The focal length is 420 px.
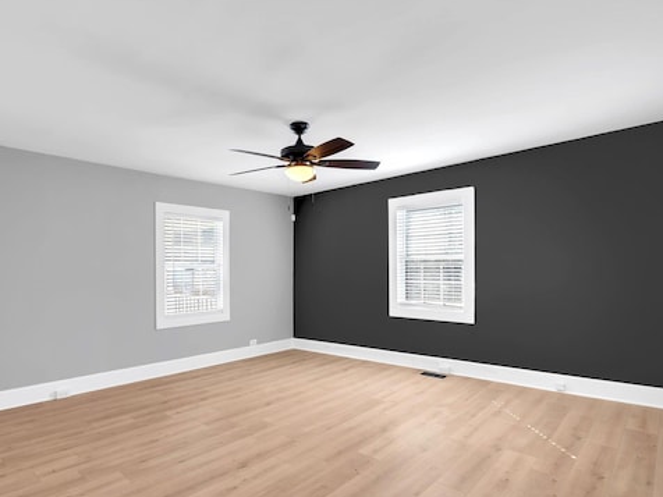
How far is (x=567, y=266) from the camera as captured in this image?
465 cm

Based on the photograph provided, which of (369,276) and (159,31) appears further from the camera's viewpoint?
(369,276)

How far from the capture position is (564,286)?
4.66 meters

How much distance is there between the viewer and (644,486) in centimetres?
269

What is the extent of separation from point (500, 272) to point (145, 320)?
4282 millimetres

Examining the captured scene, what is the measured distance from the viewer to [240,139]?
161 inches

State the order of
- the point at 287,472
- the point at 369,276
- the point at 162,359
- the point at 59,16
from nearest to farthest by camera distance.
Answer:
the point at 59,16 → the point at 287,472 → the point at 162,359 → the point at 369,276

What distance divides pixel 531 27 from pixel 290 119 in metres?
1.83

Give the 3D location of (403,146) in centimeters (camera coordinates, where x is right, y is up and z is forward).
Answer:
(72, 104, 451)

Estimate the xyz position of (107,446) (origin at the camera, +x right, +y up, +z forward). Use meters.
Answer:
(-1.71, -1.51, 3.03)

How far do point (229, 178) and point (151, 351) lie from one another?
2471 millimetres

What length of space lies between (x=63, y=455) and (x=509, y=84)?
412cm

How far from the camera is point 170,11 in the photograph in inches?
81.3

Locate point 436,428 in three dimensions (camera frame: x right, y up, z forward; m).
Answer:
(0.86, -1.50, 3.57)

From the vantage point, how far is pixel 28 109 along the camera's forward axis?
123 inches

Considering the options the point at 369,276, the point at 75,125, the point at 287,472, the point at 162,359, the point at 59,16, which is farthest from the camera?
the point at 369,276

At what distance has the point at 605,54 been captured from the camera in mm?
2779

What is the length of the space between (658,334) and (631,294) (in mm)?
405

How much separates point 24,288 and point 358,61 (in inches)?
153

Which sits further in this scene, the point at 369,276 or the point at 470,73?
the point at 369,276

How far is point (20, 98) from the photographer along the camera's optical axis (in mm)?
2920

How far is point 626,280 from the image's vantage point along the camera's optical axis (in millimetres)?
4321

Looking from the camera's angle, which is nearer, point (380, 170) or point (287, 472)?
point (287, 472)
